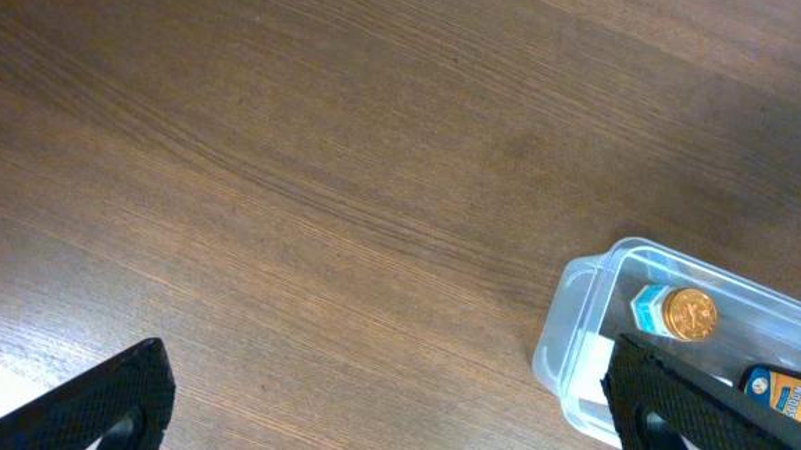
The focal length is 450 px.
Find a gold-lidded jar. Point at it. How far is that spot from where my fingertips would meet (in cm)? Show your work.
Where the fingertips would meet: pixel (390, 360), depth ≈ 9.5 cm
Gold-lidded jar: pixel (690, 309), depth ≈ 33.9 cm
Ahead = object depth − fingertip depth = 33.9 − 9.5 = 24.4 cm
Right of the fingertips ≈ 22.6 cm
Down from the fingertips ≈ 4.8 cm
Total distance = √(ahead² + right² + down²) = √(24.4² + 22.6² + 4.8²) = 33.6 cm
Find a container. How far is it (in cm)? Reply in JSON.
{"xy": [773, 331], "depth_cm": 39.6}
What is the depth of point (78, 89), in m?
0.401
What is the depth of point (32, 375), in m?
0.366
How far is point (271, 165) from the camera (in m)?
0.399
